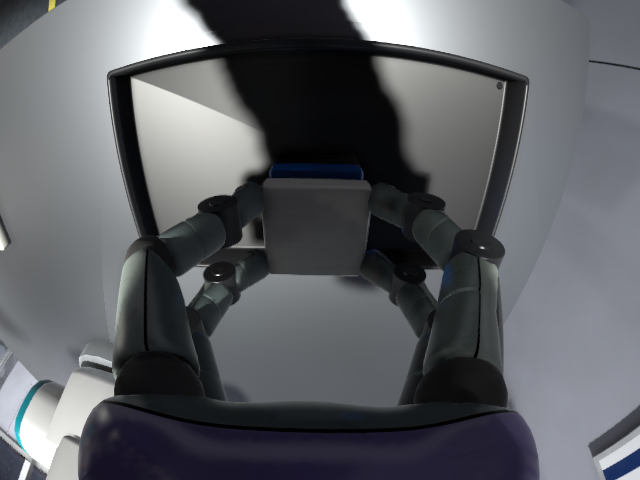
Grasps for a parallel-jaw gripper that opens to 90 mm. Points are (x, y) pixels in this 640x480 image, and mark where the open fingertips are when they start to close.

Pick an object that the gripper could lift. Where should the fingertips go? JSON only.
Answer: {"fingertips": [[317, 25], [317, 67]]}

